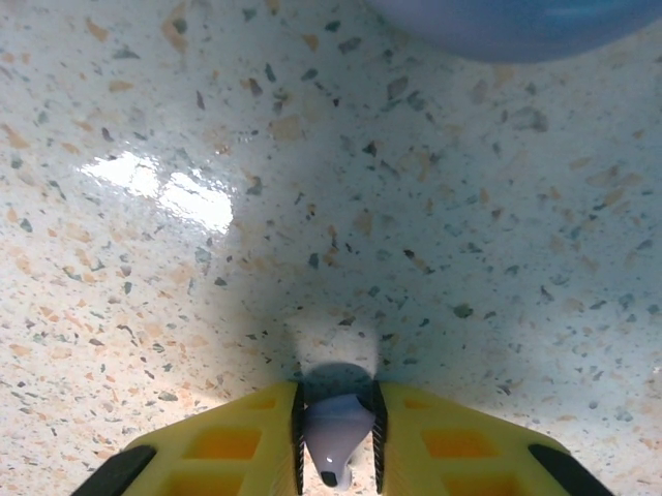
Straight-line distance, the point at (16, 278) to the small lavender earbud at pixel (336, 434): 73 millimetres.
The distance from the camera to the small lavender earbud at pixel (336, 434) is 87 millimetres.
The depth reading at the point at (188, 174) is 68 millimetres.
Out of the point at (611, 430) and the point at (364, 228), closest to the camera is the point at (364, 228).
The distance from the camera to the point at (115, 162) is 67 millimetres.
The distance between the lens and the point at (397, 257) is 74 millimetres.
